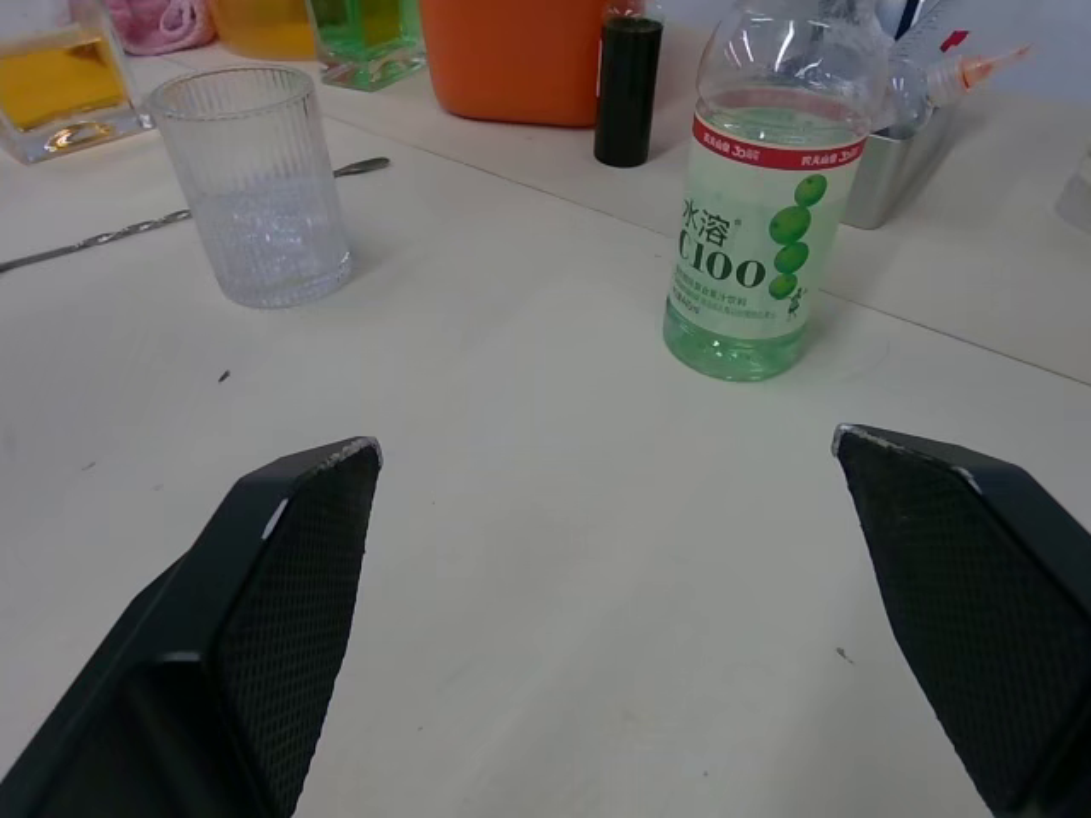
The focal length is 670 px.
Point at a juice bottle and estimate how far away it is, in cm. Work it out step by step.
Pixel: (771, 203)
Edges: (688, 176), (847, 197)
Apparent span = sqrt((847 - 688)^2 + (197 - 176)^2) = 160 px
Real span: about 5.9 cm
Distance from the camera = focal length * real span / apparent span = 670 * 5.9 / 160 = 24.7 cm
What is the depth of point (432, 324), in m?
0.324
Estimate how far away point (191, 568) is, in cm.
6.3
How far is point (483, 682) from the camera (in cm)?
19.4
